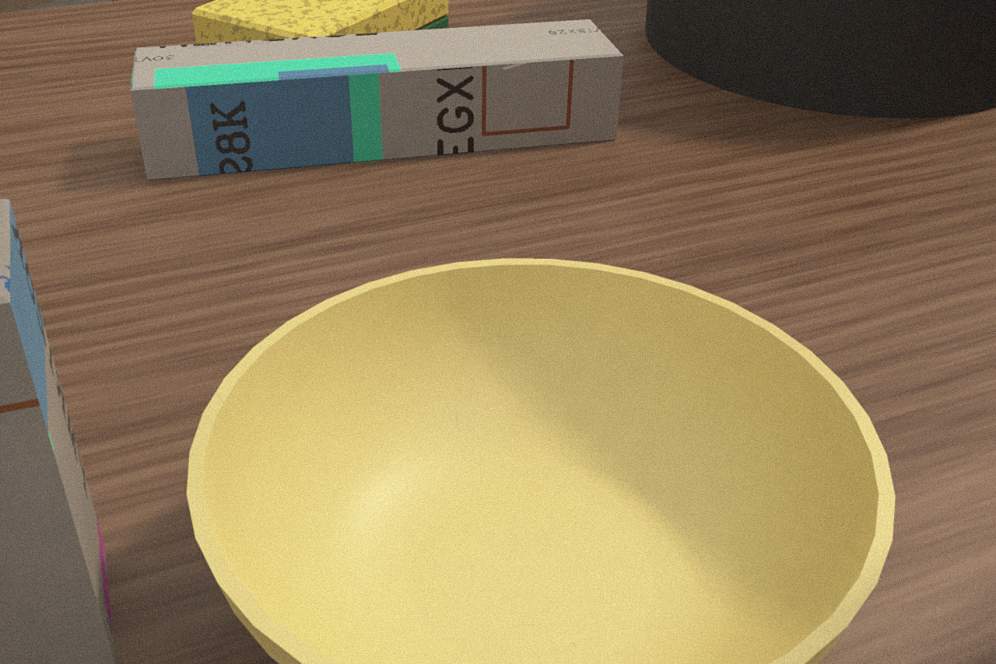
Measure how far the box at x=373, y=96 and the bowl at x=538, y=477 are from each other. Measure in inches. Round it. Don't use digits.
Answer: eight inches
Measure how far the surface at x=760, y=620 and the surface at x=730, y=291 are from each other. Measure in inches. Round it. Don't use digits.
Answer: six inches
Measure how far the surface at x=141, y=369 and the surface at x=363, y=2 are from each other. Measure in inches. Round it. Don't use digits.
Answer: ten inches
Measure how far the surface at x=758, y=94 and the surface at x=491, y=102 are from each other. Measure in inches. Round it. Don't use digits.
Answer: five inches
